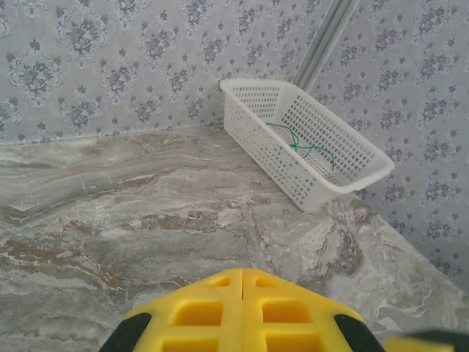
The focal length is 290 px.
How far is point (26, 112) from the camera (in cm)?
42.5
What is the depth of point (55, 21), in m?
0.37
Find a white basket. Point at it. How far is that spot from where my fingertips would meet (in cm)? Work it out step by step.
Where the fingertips would meet: pixel (242, 284), depth ≈ 9.3 cm
White basket: pixel (256, 103), depth ≈ 70.8 cm
Forward = object depth − fingertip depth = 70.8 − 9.3 = 61.5 cm
Right of the fingertips ≈ 4.5 cm
Down from the fingertips ≈ -21.6 cm
Straight-line distance = √(forward² + right² + down²) = √(61.5² + 4.5² + (-21.6)²) = 65.3 cm
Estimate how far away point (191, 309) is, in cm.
7.1
